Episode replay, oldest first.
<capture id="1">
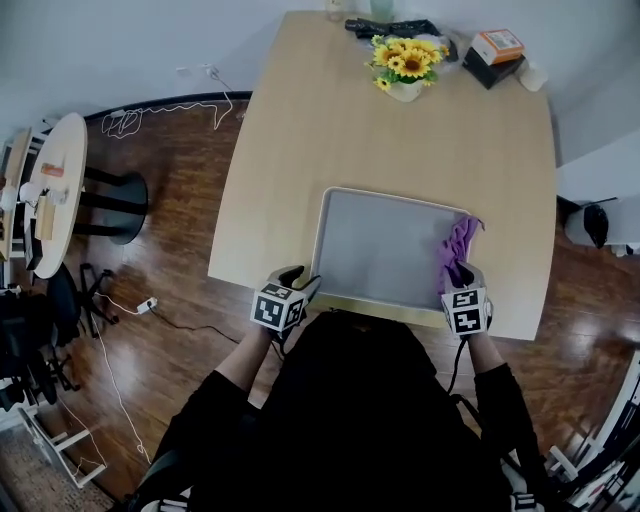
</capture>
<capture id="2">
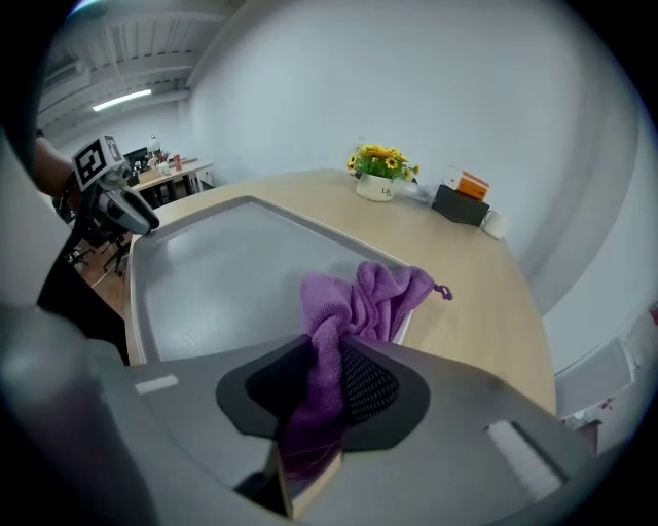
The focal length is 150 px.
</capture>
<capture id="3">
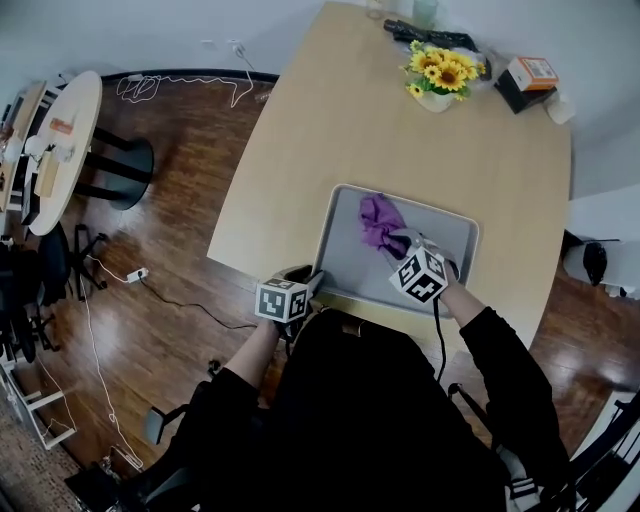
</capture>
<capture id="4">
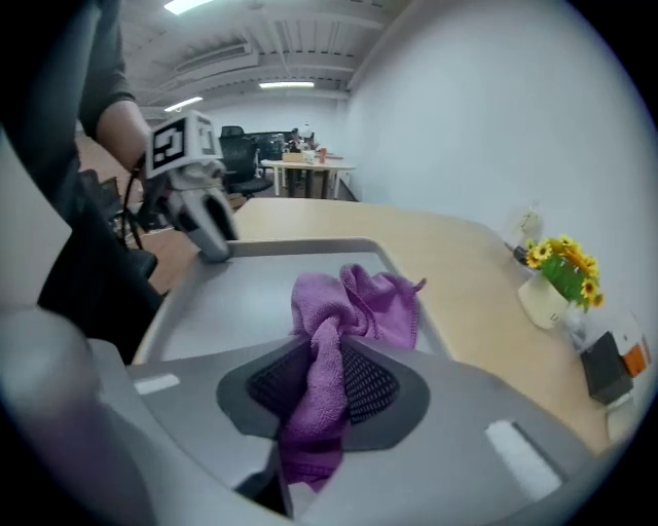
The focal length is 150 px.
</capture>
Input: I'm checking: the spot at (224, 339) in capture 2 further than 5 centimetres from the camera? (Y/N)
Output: Y.
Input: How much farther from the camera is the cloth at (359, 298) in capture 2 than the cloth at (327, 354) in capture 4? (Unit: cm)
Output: 2.4 centimetres.
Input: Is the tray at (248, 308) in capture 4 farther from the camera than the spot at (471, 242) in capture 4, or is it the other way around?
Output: The spot at (471, 242) in capture 4.
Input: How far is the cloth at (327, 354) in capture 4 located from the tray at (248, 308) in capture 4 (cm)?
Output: 9.7 centimetres.
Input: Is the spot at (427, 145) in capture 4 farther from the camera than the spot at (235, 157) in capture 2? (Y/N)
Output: N.
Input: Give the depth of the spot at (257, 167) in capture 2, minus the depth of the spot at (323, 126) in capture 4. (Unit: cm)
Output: -199.7 centimetres.
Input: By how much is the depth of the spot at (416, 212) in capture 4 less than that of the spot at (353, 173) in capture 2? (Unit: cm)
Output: 31.5 centimetres.
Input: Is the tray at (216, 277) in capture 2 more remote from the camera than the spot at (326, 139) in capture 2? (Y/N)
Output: N.
